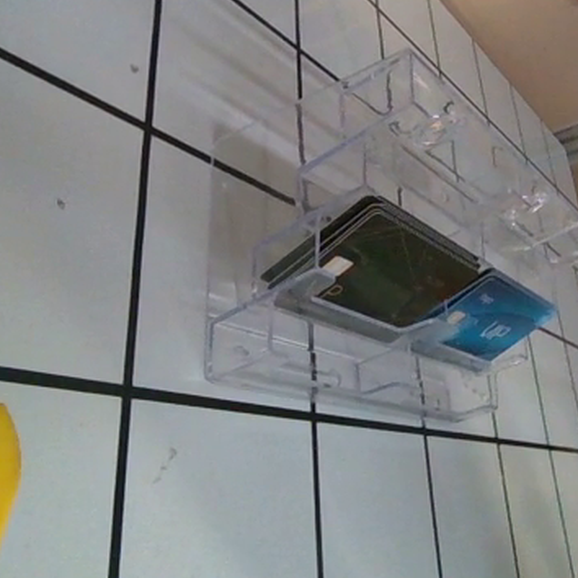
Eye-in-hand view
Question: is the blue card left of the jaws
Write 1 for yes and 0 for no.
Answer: 0

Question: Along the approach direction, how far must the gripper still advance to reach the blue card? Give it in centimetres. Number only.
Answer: 19.4

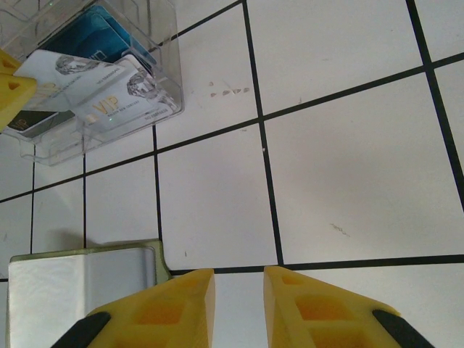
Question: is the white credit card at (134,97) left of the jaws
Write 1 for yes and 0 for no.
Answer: 1

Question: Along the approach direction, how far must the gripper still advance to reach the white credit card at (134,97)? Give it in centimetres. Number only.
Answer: 16.3

